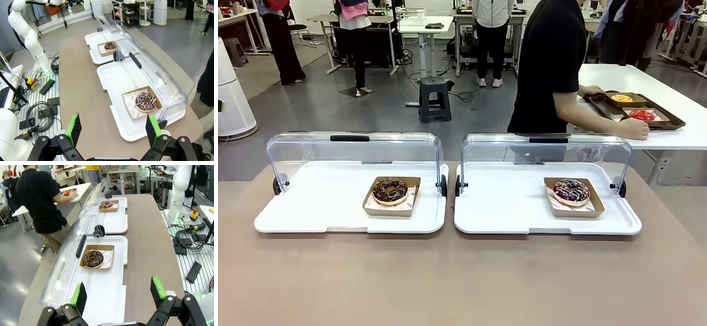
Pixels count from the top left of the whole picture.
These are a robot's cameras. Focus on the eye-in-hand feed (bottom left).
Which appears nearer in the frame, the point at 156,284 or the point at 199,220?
the point at 156,284

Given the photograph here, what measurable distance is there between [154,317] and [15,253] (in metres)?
2.809

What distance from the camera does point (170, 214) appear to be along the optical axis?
0.929m

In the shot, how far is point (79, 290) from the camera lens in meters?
0.116

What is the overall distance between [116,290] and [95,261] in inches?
6.22

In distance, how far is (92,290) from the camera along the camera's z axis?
469 millimetres

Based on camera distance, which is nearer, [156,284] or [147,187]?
[156,284]

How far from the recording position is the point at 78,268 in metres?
0.551

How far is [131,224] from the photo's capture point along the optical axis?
72.9 centimetres

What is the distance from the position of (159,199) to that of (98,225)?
8.168 ft

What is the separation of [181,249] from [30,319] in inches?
70.38

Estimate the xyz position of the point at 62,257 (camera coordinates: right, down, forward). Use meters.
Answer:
(-0.155, 0.036, 0.402)

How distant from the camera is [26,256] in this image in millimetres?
1962

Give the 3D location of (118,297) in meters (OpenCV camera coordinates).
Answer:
(0.044, 0.190, 0.434)

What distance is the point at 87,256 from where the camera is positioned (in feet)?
1.813

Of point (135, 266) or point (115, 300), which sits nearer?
point (115, 300)

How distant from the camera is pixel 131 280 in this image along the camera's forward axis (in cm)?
48.5
